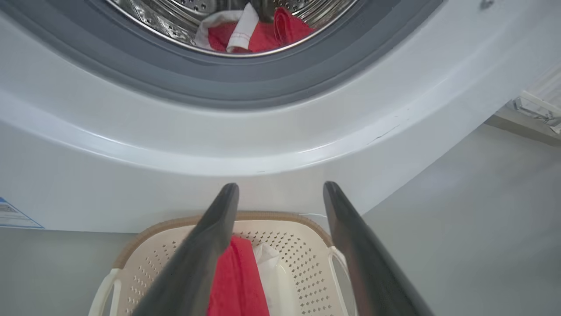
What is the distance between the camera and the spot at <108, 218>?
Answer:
Around 32.2cm.
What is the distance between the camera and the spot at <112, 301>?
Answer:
Around 23.1cm.
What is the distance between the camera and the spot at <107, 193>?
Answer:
Around 26.8cm.
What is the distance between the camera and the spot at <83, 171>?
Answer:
Around 23.1cm.
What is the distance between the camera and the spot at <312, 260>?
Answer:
Around 35.4cm.
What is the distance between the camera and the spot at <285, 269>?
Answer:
Around 41.1cm.
